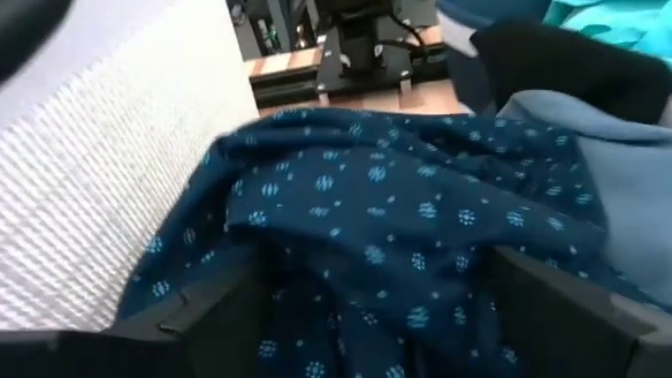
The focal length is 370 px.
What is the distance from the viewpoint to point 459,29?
0.295m

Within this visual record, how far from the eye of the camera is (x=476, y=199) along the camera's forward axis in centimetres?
10.9

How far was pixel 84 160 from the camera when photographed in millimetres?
153

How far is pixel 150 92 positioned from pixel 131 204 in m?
0.062

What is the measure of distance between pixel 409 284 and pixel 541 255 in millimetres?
41

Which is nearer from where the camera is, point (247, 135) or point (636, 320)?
point (636, 320)

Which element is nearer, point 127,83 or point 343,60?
point 127,83

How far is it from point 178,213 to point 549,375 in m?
0.112

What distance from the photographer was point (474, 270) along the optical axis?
0.106 meters

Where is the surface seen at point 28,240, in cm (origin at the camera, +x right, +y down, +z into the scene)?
(-10.3, 1.7, 12.7)

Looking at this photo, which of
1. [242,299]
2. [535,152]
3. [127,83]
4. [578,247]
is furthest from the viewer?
[127,83]

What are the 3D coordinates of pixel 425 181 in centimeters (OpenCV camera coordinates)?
(2.7, -0.2, 11.2)

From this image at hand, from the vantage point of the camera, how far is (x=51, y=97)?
140mm

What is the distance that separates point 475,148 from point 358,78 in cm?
37.6

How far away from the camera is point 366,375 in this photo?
9.7cm

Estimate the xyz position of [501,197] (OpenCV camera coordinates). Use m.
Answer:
(0.050, 0.003, 0.110)

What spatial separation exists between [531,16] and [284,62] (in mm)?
395

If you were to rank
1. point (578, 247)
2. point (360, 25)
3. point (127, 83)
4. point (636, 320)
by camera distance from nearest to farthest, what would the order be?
point (636, 320) < point (578, 247) < point (127, 83) < point (360, 25)

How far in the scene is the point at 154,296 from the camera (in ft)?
0.379

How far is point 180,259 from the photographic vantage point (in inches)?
4.76

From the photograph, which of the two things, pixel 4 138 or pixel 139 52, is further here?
pixel 139 52

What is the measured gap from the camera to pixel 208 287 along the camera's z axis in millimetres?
78

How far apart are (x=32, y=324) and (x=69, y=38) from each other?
107 mm
